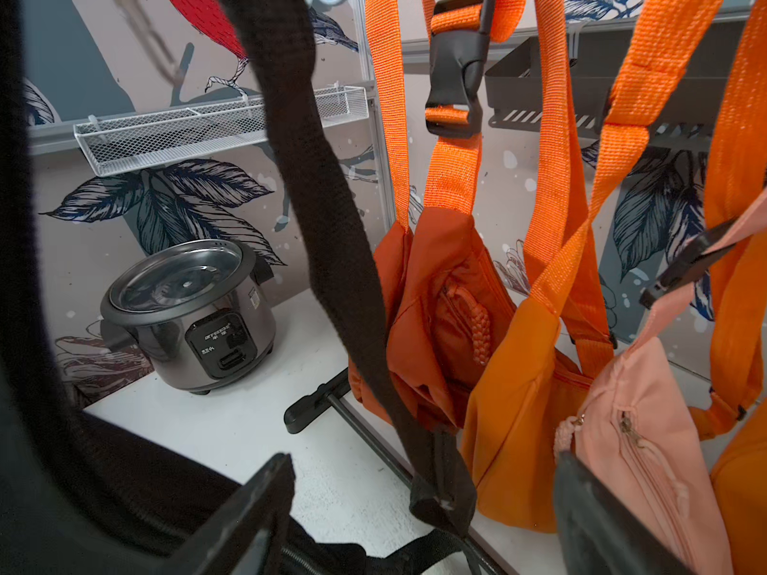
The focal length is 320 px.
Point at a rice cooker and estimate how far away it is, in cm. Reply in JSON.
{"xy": [186, 306], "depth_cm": 43.3}
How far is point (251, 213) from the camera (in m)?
0.69
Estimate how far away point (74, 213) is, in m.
0.50
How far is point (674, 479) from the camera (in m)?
0.24
